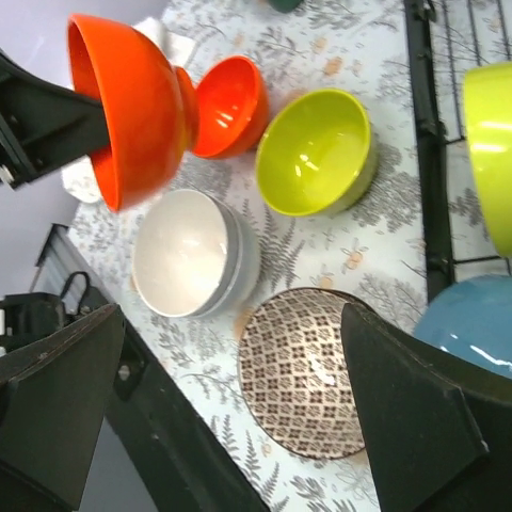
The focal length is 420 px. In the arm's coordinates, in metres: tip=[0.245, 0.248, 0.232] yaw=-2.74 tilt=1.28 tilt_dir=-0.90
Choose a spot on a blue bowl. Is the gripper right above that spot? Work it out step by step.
Blue bowl: at (510, 325)
Where the gripper would land: (433, 353)
Error right in the picture ≈ 0.067 m
Error up in the picture ≈ 0.003 m
Picture right, in the arm's axes = (cos(yaw), sin(yaw)) = (cos(-2.74), sin(-2.74)) = (-0.920, -0.391)
Picture up, in the arm's axes = (-sin(yaw), cos(yaw)) = (0.391, -0.920)
Move = error right × picture right + error up × picture up = 0.067 × (-0.920, -0.391) + 0.003 × (0.391, -0.920) = (-0.060, -0.029) m
Goal = tip + move = (0.245, 0.248) + (-0.060, -0.029) = (0.185, 0.219) m
Distance to move = √((-0.060)² + (-0.029)²) = 0.067 m
Lined up (within 0.02 m)? 0.067 ≥ 0.02, so no
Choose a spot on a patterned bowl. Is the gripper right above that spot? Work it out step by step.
Patterned bowl: at (292, 363)
Where the gripper would land: (433, 353)
Error right in the picture ≈ -0.100 m
Error up in the picture ≈ -0.004 m
Picture right, in the arm's axes = (cos(yaw), sin(yaw)) = (cos(-2.74), sin(-2.74)) = (-0.920, -0.391)
Picture up, in the arm's axes = (-sin(yaw), cos(yaw)) = (0.391, -0.920)
Move = error right × picture right + error up × picture up = -0.100 × (-0.920, -0.391) + (-0.004) × (0.391, -0.920) = (0.090, 0.043) m
Goal = tip + move = (0.245, 0.248) + (0.090, 0.043) = (0.335, 0.291) m
Distance to move = √(0.090² + 0.043²) = 0.100 m
Lined up (within 0.02 m)? 0.100 ≥ 0.02, so no
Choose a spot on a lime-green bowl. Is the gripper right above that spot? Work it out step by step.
Lime-green bowl: at (316, 159)
Where the gripper would land: (433, 353)
Error right in the picture ≈ -0.079 m
Error up in the picture ≈ 0.185 m
Picture right, in the arm's axes = (cos(yaw), sin(yaw)) = (cos(-2.74), sin(-2.74)) = (-0.920, -0.391)
Picture up, in the arm's axes = (-sin(yaw), cos(yaw)) = (0.391, -0.920)
Move = error right × picture right + error up × picture up = -0.079 × (-0.920, -0.391) + 0.185 × (0.391, -0.920) = (0.145, -0.139) m
Goal = tip + move = (0.245, 0.248) + (0.145, -0.139) = (0.390, 0.109) m
Distance to move = √(0.145² + (-0.139)²) = 0.201 m
Lined up (within 0.02 m)? 0.201 ≥ 0.02, so no
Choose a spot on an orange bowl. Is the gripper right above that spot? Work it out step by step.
Orange bowl: at (230, 91)
Where the gripper would land: (433, 353)
Error right in the picture ≈ -0.160 m
Error up in the picture ≈ 0.288 m
Picture right, in the arm's axes = (cos(yaw), sin(yaw)) = (cos(-2.74), sin(-2.74)) = (-0.920, -0.391)
Picture up, in the arm's axes = (-sin(yaw), cos(yaw)) = (0.391, -0.920)
Move = error right × picture right + error up × picture up = -0.160 × (-0.920, -0.391) + 0.288 × (0.391, -0.920) = (0.260, -0.202) m
Goal = tip + move = (0.245, 0.248) + (0.260, -0.202) = (0.505, 0.046) m
Distance to move = √(0.260² + (-0.202)²) = 0.329 m
Lined up (within 0.02 m)? 0.329 ≥ 0.02, so no
